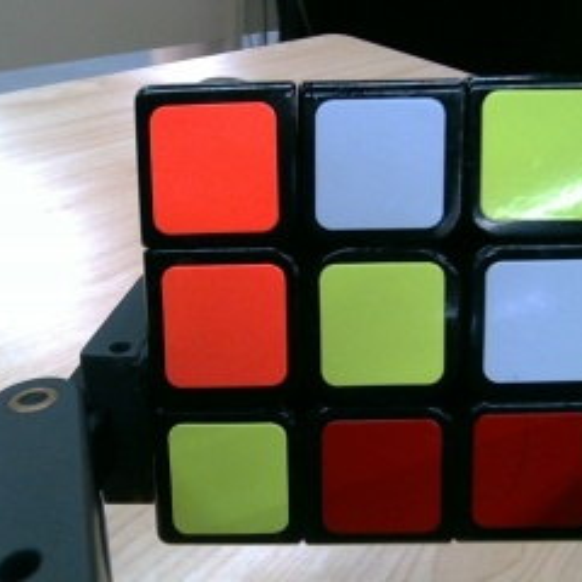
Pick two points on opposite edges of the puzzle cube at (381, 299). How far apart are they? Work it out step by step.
Physical size: about 6.1 cm
Opposite edges: (379, 82), (385, 540)
Size in pixels = sqrt((385 - 379)^2 + (540 - 82)^2) = 458 px
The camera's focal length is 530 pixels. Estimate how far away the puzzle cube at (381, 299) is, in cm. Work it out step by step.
Depth = focal length * physical size / size in pixels = 530 * 6.1 / 458 = 7.1 cm
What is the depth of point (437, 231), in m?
0.066
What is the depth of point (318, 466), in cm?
7.2
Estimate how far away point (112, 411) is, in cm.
7.5
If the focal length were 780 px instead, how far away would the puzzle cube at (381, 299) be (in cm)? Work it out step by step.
Depth = focal length * physical size / size in pixels = 780 * 6.1 / 458 = 10.4 cm
